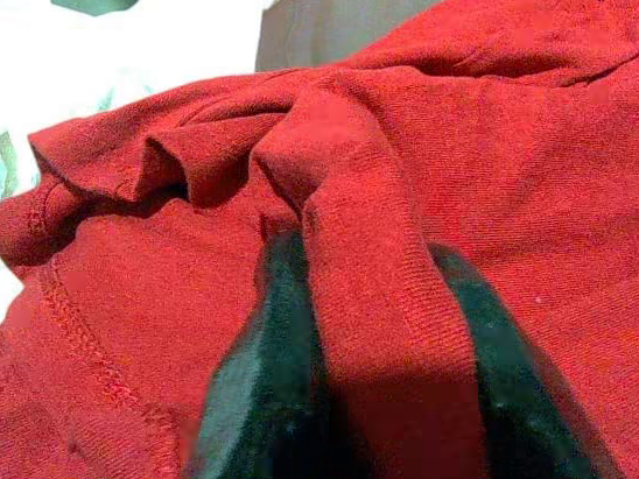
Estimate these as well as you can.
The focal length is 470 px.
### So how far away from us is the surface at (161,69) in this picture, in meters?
0.189 meters

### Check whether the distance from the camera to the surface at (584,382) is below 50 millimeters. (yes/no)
No

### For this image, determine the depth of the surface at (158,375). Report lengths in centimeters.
8.5 centimeters

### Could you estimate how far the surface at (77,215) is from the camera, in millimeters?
119 millimeters

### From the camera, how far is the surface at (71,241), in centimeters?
12.2 centimeters

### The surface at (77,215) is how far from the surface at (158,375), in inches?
2.2 inches

